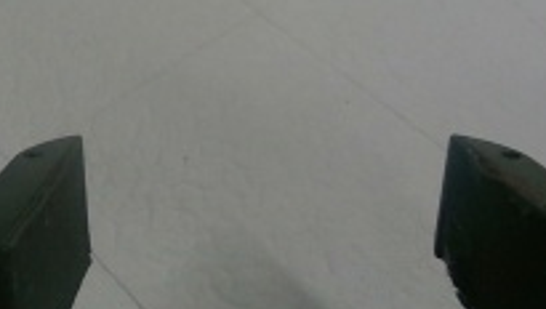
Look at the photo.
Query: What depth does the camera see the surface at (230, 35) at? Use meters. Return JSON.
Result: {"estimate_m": 0.179}
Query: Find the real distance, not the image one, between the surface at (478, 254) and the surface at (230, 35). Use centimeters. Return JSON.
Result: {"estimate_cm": 11.0}
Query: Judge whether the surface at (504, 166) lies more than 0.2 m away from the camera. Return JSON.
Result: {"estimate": false}
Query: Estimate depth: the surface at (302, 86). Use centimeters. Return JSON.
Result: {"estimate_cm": 17.3}
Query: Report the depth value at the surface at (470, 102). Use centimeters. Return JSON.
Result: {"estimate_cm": 18.5}
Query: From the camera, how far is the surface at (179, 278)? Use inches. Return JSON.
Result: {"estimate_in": 5.1}
